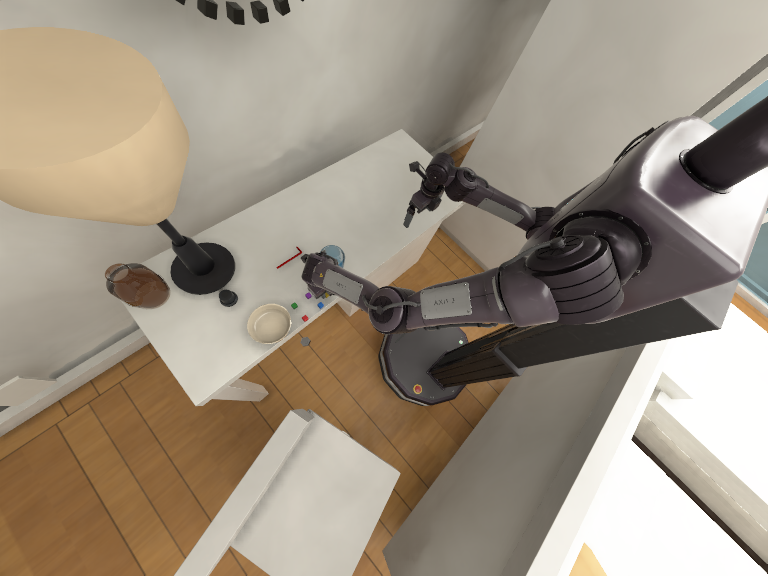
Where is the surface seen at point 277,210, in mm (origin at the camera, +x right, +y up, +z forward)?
(-433, 315, 1117)

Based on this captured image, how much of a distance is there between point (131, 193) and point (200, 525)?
1.563m

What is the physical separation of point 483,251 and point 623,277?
1.729 meters

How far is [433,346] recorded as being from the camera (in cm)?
154.7

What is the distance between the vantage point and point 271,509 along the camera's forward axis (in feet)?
3.150

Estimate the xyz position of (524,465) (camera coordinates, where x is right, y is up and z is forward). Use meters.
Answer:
(0.486, -0.614, 0.951)

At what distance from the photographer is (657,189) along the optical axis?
0.346m

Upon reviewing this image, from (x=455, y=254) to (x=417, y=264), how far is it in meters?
0.334

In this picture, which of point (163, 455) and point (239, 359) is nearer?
point (239, 359)

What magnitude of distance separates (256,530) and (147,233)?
1204 millimetres

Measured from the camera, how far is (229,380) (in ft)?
2.799

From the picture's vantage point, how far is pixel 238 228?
1055 mm

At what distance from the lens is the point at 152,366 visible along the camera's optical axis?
4.888 ft

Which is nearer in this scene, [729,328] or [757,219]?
[757,219]

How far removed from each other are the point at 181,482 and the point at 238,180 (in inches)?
57.74

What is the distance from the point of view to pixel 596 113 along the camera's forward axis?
111.9 centimetres

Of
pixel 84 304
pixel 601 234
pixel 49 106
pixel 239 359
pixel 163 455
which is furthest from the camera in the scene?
pixel 163 455

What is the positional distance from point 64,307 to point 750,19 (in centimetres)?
250.6

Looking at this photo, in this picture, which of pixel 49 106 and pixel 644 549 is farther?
pixel 644 549

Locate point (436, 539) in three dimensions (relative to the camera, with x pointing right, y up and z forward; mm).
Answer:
(189, -903, 988)

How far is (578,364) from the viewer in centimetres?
119.6

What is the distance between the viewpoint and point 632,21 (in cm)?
91.7

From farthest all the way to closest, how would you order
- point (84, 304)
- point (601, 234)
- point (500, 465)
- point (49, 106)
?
point (84, 304)
point (500, 465)
point (49, 106)
point (601, 234)
